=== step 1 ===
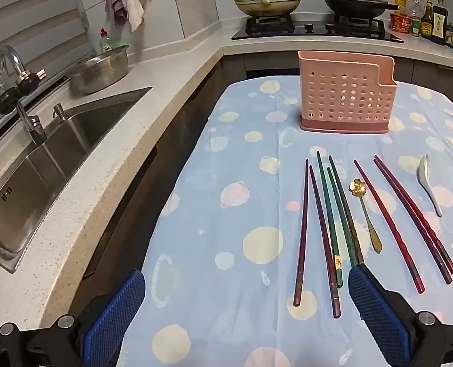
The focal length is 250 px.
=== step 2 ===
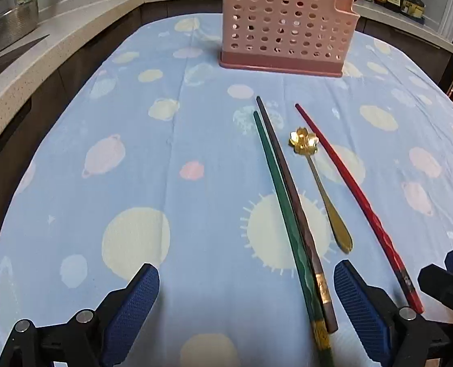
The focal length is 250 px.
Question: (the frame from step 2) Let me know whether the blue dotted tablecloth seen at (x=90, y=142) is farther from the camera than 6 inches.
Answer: yes

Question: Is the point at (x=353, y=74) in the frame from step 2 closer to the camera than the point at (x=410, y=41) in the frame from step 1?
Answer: yes

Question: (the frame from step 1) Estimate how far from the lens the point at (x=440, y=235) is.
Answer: 9.5 inches

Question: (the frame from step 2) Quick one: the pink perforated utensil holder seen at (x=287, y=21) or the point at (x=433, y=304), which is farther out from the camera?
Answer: the pink perforated utensil holder seen at (x=287, y=21)

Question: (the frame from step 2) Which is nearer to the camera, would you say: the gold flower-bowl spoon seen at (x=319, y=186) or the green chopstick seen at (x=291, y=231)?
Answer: the green chopstick

